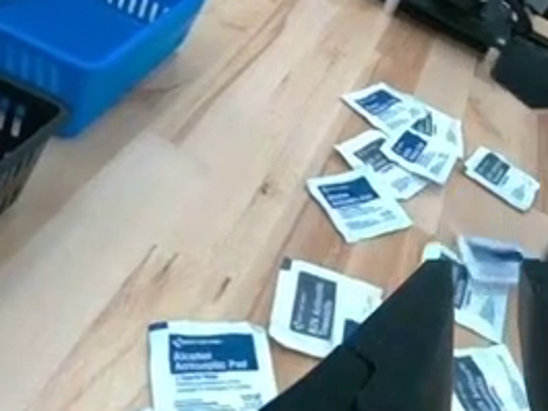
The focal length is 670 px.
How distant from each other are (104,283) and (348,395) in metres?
0.255

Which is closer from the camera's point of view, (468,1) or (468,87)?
(468,87)

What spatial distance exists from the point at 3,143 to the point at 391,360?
274 mm

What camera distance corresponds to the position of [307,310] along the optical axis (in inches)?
12.71

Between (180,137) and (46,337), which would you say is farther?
(180,137)

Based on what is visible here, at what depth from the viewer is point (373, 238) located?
0.376 meters

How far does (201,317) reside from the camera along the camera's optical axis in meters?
0.307

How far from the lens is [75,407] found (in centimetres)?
26.5

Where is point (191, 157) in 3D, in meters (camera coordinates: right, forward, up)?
(-0.042, 0.381, 0.026)

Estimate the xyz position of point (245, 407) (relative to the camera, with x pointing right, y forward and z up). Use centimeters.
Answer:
(-1.0, 28.0, -8.1)

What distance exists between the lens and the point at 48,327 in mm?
285

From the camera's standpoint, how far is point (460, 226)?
0.407 m

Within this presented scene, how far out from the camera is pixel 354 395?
64 millimetres

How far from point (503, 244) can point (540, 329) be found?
340 millimetres

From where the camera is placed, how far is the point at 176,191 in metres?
0.360

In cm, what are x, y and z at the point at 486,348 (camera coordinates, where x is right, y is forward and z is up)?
(11.0, 33.8, -7.5)

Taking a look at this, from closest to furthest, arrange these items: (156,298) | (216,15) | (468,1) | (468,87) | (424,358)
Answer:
(424,358) < (156,298) < (216,15) < (468,87) < (468,1)

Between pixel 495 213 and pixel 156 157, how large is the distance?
0.214 metres

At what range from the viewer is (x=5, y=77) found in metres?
0.300

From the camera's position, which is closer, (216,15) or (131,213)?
(131,213)

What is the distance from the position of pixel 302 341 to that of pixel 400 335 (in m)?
0.237

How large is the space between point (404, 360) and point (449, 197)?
1.212ft

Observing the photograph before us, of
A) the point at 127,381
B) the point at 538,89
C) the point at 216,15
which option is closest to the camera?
the point at 127,381
